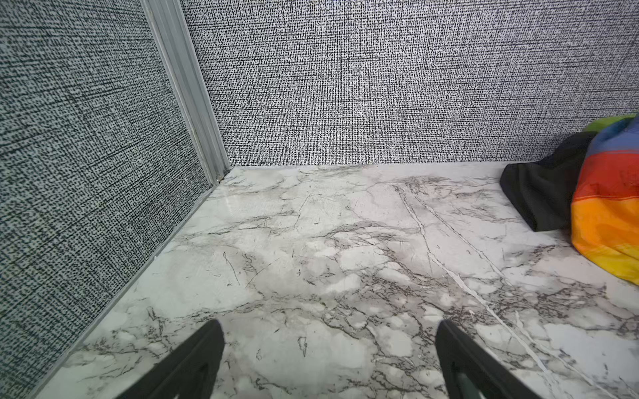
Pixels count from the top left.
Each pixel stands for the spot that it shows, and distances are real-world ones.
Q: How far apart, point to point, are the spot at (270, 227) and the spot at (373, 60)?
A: Just about 34.8 cm.
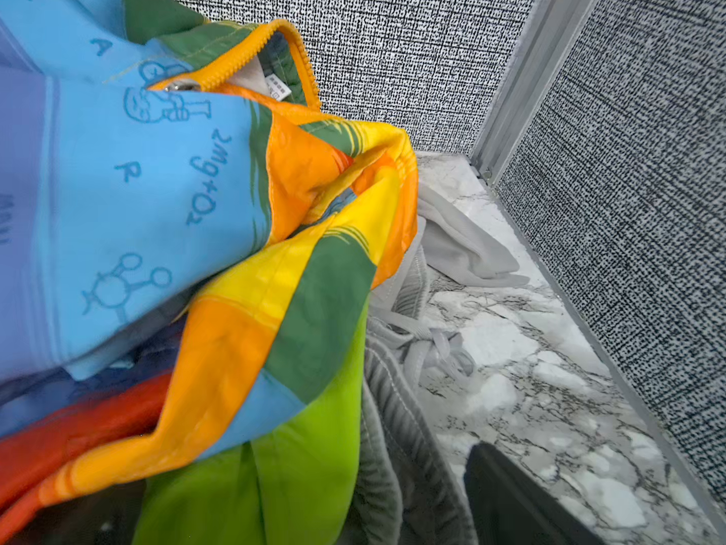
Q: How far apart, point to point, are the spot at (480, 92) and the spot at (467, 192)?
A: Just about 13.7 cm.
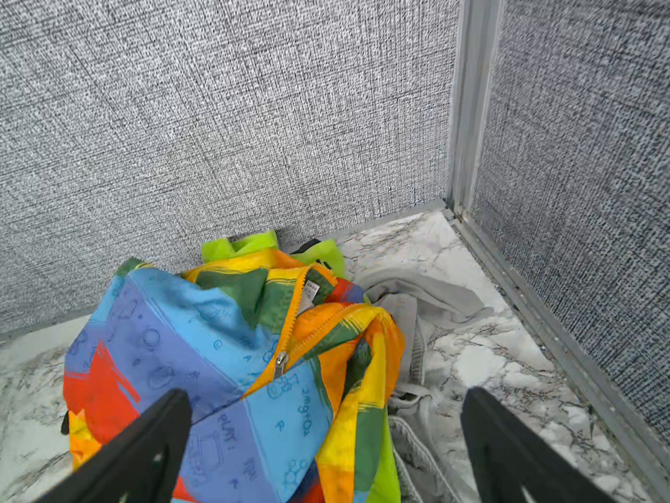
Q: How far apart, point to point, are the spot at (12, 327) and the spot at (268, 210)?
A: Just about 55.7 cm.
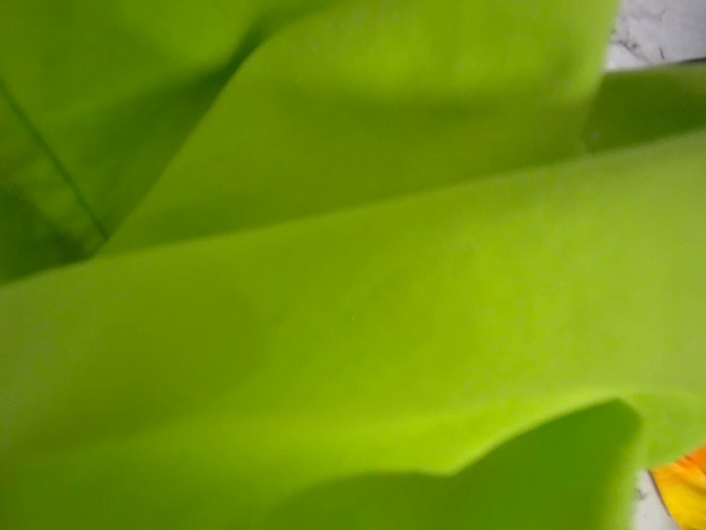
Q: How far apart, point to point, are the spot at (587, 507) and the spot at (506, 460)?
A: Just about 1.5 cm.
